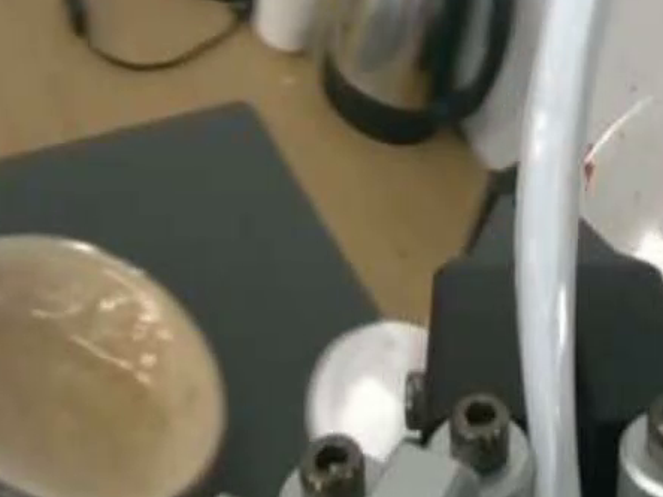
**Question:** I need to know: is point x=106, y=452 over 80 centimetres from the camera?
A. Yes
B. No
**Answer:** B

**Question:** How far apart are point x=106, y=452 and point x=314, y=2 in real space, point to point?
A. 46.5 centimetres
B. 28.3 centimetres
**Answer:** A

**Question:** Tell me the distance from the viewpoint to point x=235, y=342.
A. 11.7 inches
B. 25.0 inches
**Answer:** B

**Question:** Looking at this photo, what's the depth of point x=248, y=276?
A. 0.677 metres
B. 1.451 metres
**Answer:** A

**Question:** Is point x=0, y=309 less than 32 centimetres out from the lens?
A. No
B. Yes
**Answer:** A

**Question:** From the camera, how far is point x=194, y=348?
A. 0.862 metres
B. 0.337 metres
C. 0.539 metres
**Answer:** C

